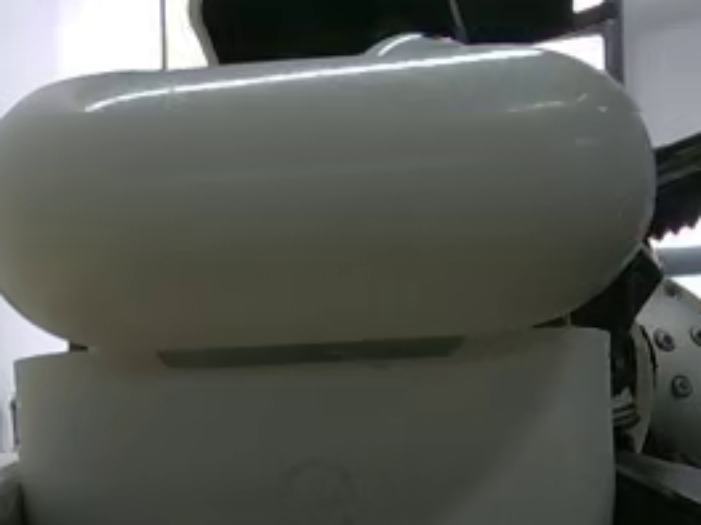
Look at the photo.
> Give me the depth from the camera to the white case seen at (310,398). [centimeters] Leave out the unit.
8.7
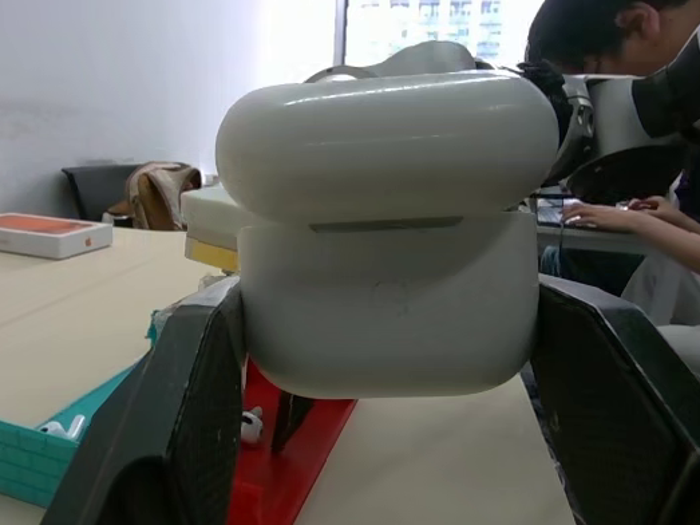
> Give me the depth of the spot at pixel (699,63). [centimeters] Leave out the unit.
30.5
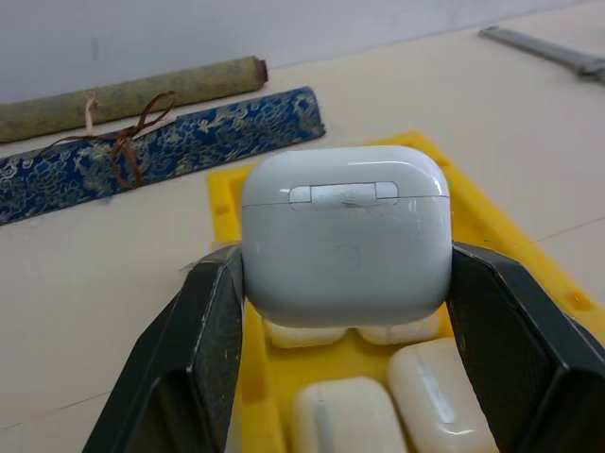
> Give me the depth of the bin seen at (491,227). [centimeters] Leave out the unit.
15.7
